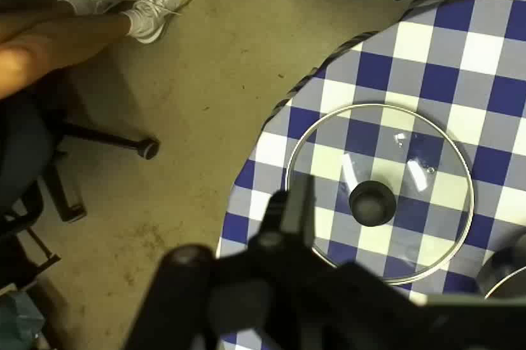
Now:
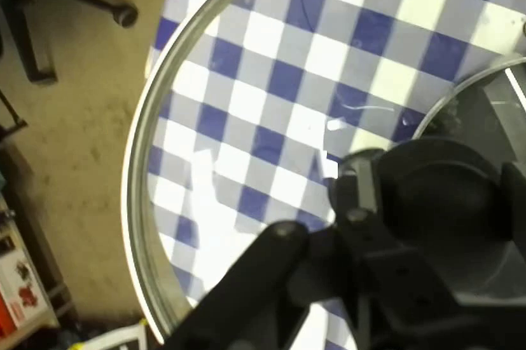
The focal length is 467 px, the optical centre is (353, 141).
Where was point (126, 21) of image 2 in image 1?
[150, 153]
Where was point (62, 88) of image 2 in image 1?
[91, 220]
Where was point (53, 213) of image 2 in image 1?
[91, 341]
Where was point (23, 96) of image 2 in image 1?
[54, 232]
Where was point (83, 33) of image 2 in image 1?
[109, 168]
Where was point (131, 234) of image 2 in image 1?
out of view
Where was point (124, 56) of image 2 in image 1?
[150, 184]
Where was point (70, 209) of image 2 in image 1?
[108, 334]
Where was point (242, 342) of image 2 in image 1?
on the gripper
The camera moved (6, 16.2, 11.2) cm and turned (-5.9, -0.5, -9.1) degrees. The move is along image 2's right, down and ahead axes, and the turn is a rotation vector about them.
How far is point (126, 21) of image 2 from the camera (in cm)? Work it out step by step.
In image 1: (150, 153)
Lens distortion: small
With the camera's turn undone = (150, 153) rotated by (5.9, 0.5, 9.1) degrees = (158, 73)
Parallax in y = 73 - 21 = 52 px
Pixels from centre = 73 - 141 = -68 px
Depth = (focal length * move down - pixels from centre * move ahead) / parallax = (467 * 16.2 - (-68) * 11.2) / 52 = (7565.4 - (-761.6)) / 52 = 8327 / 52 = 160.1 cm
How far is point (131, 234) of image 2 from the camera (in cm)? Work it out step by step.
In image 1: out of view, so can't triangulate
Depth ~ 20.5 cm
